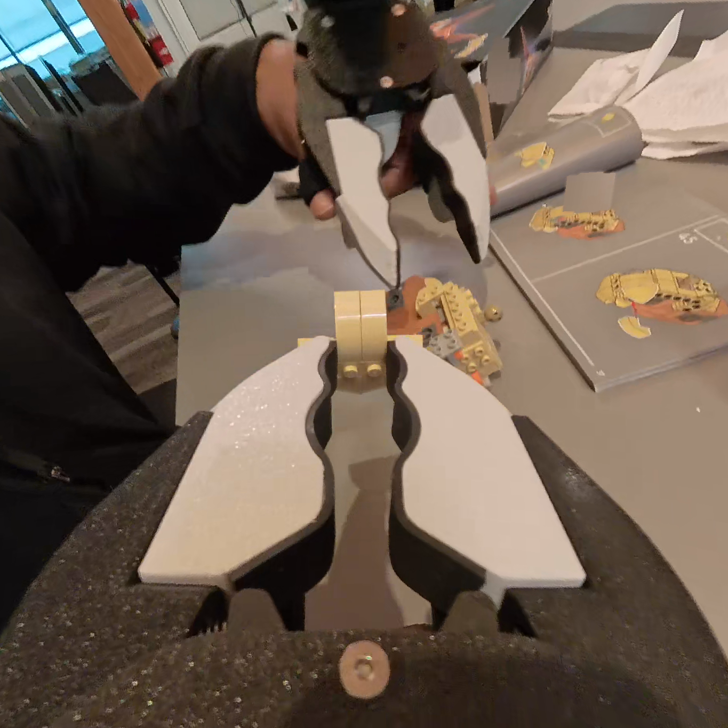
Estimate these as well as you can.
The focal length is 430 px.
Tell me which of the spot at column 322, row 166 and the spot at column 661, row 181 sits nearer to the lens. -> The spot at column 322, row 166
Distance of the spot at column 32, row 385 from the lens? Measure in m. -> 0.245 m
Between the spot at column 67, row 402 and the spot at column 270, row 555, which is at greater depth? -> The spot at column 67, row 402
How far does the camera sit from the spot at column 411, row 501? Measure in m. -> 0.075 m
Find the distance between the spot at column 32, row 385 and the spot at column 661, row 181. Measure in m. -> 0.430 m
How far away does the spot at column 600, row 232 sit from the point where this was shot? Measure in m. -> 0.291 m
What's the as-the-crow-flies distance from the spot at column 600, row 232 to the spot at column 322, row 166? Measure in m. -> 0.192 m
